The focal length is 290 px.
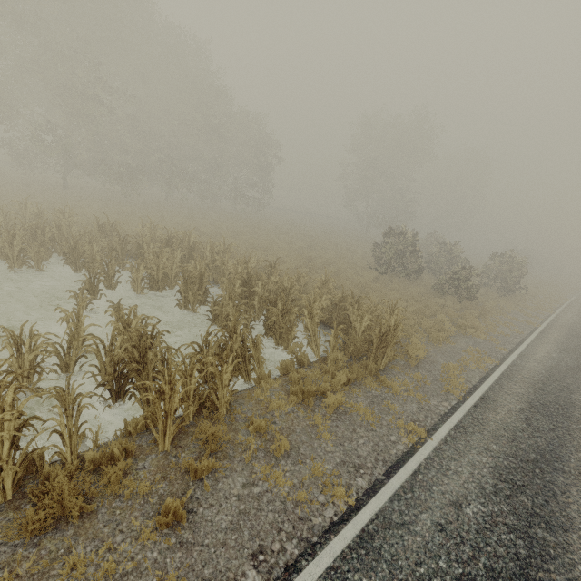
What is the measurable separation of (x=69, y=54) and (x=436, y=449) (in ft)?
108

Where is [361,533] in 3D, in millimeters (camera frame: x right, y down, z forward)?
(1045, 3563, 4262)

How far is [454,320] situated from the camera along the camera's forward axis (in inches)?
577

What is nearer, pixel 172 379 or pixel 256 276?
pixel 172 379

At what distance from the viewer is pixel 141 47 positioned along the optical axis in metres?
23.5

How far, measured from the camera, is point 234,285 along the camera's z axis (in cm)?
1057

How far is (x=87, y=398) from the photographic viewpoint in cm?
668

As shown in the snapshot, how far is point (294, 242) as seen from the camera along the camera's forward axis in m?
25.6

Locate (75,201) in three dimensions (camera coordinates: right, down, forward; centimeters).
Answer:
(-1721, -717, 2328)

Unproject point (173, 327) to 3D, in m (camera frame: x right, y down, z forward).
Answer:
(-4.01, 1.26, 9.99)

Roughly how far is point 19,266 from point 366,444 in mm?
13289

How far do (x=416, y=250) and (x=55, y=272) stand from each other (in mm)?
20107

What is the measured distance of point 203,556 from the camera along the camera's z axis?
12.3 feet

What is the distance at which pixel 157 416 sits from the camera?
4711 mm

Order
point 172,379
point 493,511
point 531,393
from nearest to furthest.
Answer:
point 172,379
point 493,511
point 531,393

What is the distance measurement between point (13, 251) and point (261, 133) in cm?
3077

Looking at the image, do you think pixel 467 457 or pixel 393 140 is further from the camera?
pixel 393 140

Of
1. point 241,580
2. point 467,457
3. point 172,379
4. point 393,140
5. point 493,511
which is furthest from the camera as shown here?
point 393,140

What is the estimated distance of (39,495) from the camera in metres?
3.61

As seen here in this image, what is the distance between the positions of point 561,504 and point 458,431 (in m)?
1.90

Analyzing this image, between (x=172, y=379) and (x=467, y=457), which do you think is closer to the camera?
(x=172, y=379)
